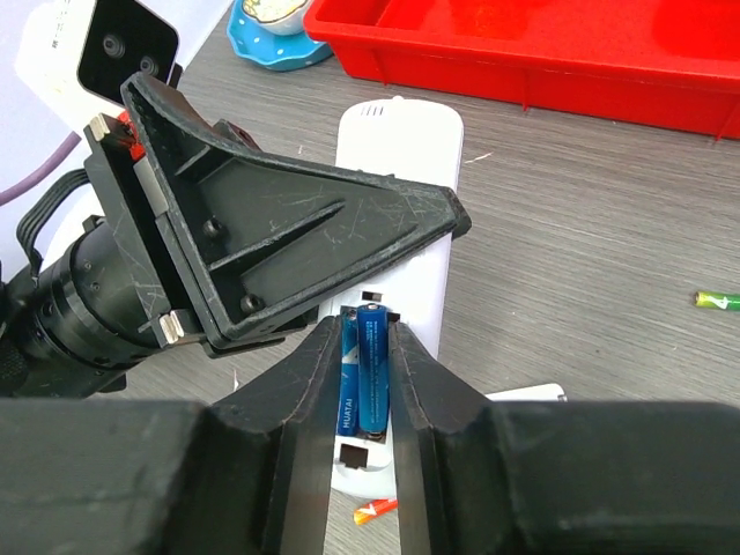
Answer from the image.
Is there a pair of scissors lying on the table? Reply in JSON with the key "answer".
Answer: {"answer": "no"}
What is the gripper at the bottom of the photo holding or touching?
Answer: Its fingers are around a blue battery at the white device's battery compartment.
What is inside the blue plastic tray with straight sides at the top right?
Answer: The tray is red, and it looks empty.
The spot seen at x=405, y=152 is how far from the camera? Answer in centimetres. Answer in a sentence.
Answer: In camera coordinates, the spot seen at x=405, y=152 has a depth of 14.9 cm.
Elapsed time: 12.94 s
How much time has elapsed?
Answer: 12.94 s
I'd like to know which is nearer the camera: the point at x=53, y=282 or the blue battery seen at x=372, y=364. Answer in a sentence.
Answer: Comparing how far the point at x=53, y=282 and the blue battery seen at x=372, y=364 are from the camera, the nearer is the blue battery seen at x=372, y=364.
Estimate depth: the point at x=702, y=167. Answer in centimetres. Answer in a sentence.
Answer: The depth at the point at x=702, y=167 is 33.5 cm.
